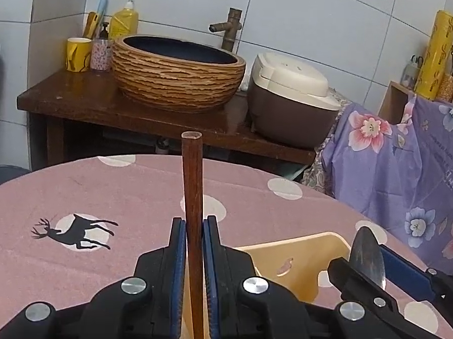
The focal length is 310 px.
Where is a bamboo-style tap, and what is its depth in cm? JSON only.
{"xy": [229, 28], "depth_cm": 97.2}
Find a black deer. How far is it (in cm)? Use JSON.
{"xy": [75, 230], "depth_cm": 36.6}
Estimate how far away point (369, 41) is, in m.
1.064
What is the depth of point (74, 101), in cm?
73.6
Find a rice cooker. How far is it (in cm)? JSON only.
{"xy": [292, 98], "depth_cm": 67.2}
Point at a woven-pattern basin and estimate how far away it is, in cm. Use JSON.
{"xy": [178, 76], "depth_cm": 71.3}
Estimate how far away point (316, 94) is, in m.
0.675
